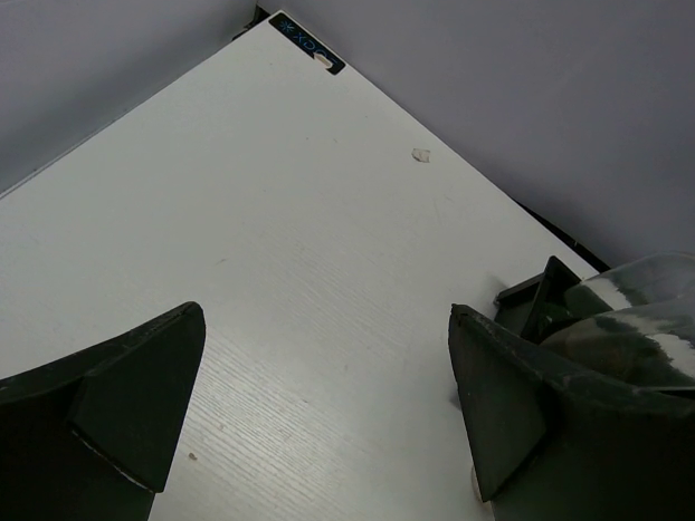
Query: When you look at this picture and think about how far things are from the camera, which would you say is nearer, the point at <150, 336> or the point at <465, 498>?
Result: the point at <150, 336>
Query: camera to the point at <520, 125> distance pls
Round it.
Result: roughly 58 cm
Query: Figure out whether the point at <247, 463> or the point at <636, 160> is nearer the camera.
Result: the point at <247, 463>
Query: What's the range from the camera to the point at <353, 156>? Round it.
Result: roughly 53 cm
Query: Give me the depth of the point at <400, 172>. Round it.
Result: roughly 55 cm
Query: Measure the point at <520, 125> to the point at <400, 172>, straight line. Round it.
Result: roughly 17 cm
